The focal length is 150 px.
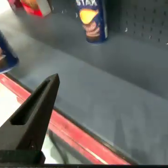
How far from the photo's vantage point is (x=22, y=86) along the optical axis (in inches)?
16.20

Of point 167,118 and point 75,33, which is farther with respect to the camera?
point 75,33

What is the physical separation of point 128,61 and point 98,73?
85mm

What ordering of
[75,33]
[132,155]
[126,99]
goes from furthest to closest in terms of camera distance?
1. [75,33]
2. [126,99]
3. [132,155]

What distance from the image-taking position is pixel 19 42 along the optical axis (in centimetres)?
53.8

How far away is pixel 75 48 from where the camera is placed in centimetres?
46.2

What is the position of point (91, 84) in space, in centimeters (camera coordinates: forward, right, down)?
(37.1, 1.9, 0.2)

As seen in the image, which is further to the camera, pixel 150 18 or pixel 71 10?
pixel 71 10

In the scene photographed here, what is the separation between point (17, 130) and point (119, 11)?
429 mm

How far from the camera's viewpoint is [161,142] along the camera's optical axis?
258mm

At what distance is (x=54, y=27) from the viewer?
55.0cm

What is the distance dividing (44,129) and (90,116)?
0.753 ft

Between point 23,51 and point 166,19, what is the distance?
420 millimetres

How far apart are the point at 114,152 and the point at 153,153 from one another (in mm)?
68

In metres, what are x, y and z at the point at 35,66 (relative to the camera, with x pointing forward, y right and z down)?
(0.447, -0.132, -0.050)

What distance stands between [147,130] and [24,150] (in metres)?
0.263

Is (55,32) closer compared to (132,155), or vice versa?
(132,155)

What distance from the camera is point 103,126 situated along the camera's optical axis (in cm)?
30.2

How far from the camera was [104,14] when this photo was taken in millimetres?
395

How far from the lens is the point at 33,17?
617 mm

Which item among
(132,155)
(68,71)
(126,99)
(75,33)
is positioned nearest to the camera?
(132,155)

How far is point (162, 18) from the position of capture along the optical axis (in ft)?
1.162

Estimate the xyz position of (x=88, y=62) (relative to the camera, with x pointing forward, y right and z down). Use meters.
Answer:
(0.417, 0.013, -0.059)
